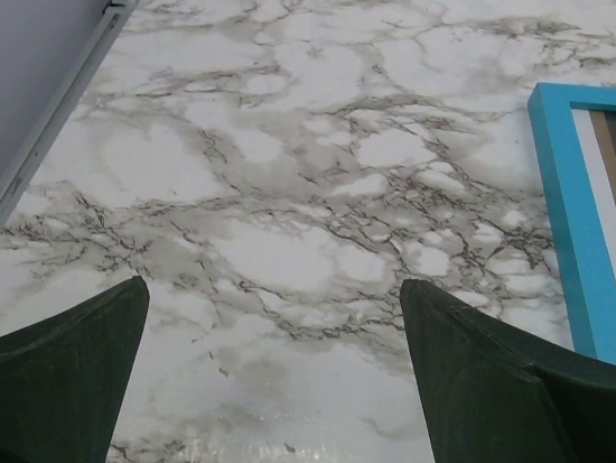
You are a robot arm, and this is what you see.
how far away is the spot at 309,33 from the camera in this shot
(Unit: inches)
16.4 in, roughly.
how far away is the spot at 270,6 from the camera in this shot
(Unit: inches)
17.5 in, roughly.
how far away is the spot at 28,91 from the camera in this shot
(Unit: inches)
15.3 in, roughly.
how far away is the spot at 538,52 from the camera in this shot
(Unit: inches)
15.7 in, roughly.
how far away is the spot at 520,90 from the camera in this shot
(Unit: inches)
14.6 in, roughly.
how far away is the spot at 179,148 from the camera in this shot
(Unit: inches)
13.2 in, roughly.
